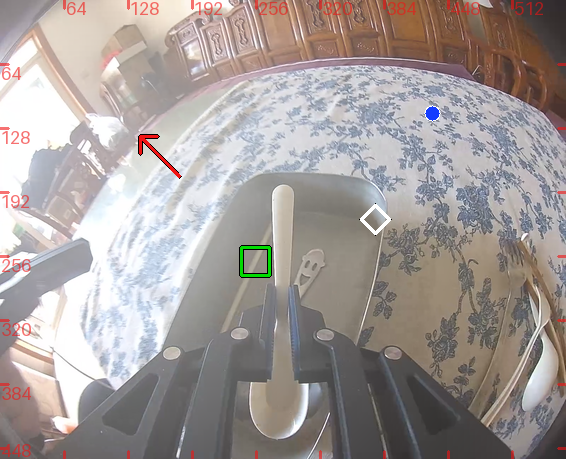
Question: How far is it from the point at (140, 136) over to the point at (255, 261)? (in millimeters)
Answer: 1578 mm.

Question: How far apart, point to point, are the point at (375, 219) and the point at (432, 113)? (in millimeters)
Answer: 253 mm.

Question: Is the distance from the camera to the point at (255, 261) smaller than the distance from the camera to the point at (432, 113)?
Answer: Yes.

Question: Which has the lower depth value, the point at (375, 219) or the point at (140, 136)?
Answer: The point at (375, 219).

